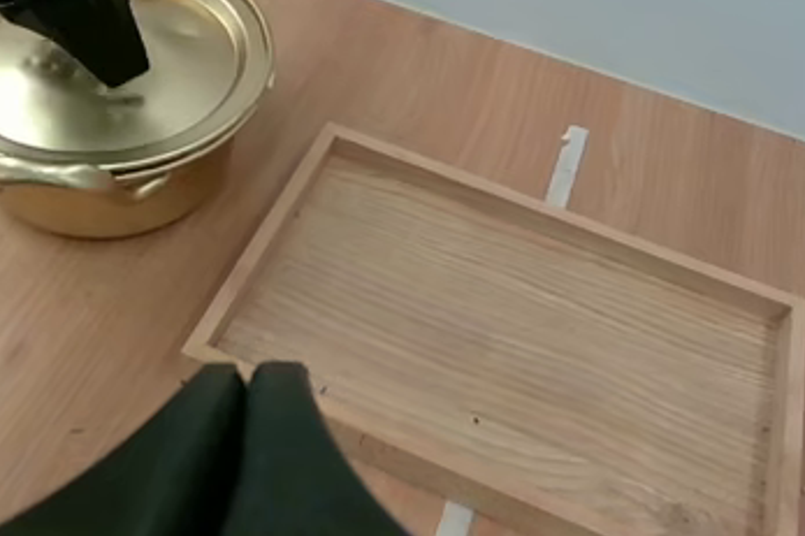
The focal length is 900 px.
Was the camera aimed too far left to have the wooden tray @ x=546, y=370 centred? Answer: yes
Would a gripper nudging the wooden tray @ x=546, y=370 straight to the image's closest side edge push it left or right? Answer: right
